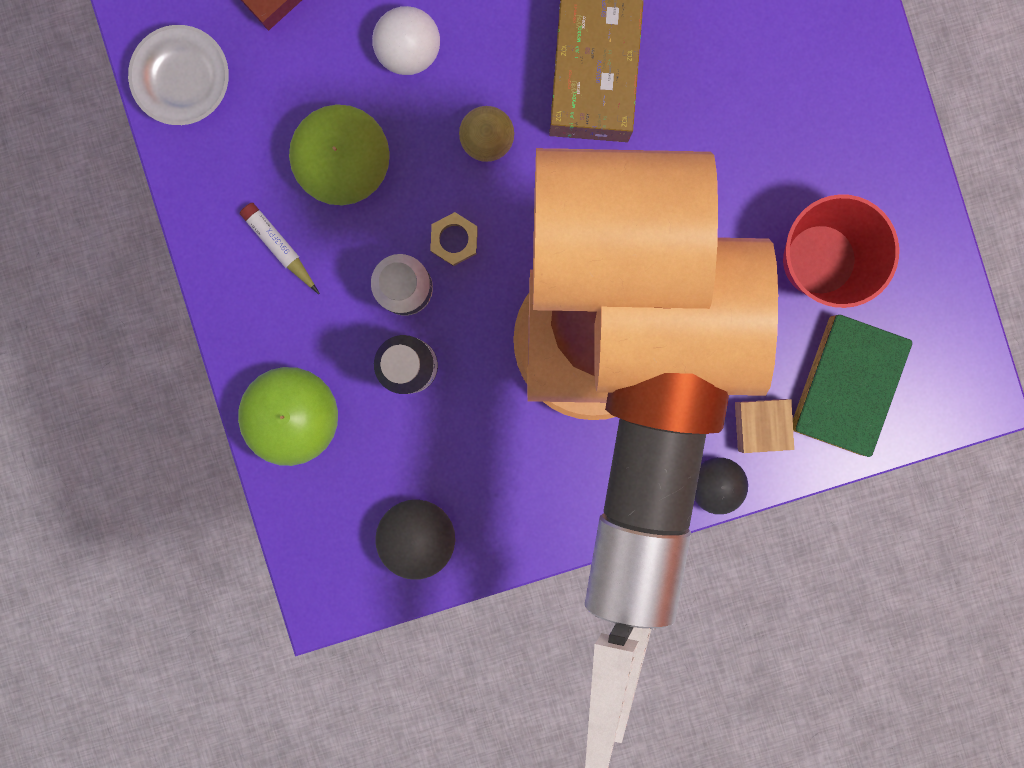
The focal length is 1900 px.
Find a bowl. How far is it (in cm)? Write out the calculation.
Position in the image: (178, 75)
Edges: (128, 75), (228, 75)
Apparent size = 228 − 128 = 100 px
Actual size ≈ 8.4 cm
Depth = focal length × actual size ÷ apparent size = 1900 × 8.4 ÷ 100 = 159.6 cm
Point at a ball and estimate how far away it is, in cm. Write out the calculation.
Position in the image: (415, 539)
Edges: (387, 511), (443, 567)
Apparent size = √((443 − 387)² + (567 − 511)²) = 79 px
Actual size ≈ 6.5 cm
Depth = focal length × actual size ÷ apparent size = 1900 × 6.5 ÷ 79 = 156.3 cm
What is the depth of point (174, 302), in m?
2.56
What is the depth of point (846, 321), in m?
1.58
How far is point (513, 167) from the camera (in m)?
1.62
